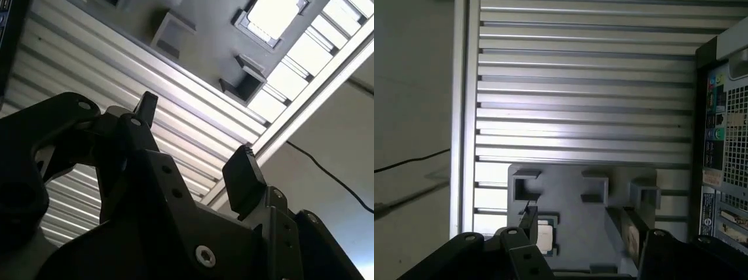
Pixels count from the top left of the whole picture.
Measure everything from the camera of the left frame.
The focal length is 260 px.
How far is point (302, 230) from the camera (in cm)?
10.5
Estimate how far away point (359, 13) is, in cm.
28.7
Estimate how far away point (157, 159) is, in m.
0.086
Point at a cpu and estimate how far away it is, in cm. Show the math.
Location: (277, 9)
Edge pixels: (256, 1), (288, 26)
Span in the image = √((288 − 256)² + (26 − 1)²) = 41 px
True span ≈ 4.3 cm
Distance from the camera = focal length × true span ÷ span in the image = 260 × 4.3 ÷ 41 = 27.3 cm
